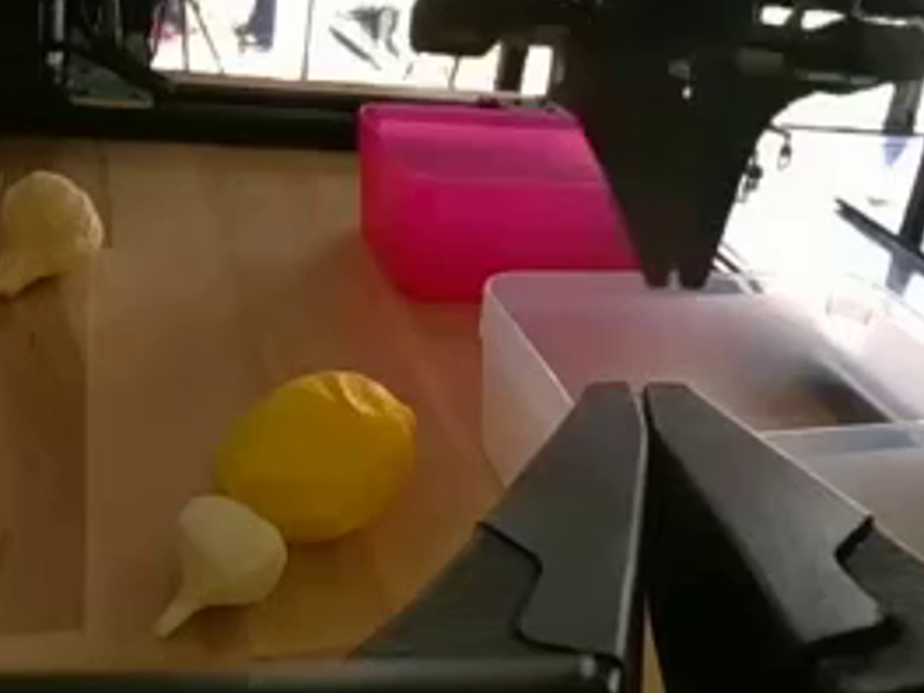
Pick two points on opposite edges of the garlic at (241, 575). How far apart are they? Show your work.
Real size ~ 2.6 cm
Edge pixels: (184, 564), (274, 582)
Apparent size = sqrt((274 - 184)**2 + (582 - 564)**2) = 92 px
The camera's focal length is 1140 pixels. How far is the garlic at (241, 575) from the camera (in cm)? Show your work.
Distance from the camera = focal length * real size / apparent size = 1140 * 2.6 / 92 = 32.2 cm
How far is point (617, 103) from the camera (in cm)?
37.6
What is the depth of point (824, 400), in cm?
51.2
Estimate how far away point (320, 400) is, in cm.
36.9
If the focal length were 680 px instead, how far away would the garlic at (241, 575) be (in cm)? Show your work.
Distance from the camera = focal length * real size / apparent size = 680 * 2.6 / 92 = 19.2 cm
